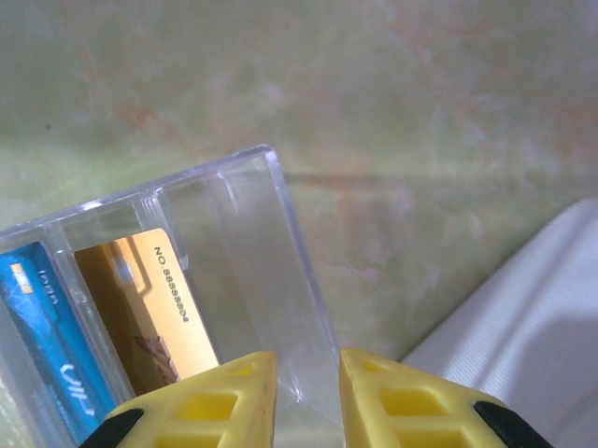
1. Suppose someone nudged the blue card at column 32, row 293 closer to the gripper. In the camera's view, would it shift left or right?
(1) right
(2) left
1
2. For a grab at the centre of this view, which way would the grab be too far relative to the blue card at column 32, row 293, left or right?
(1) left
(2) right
2
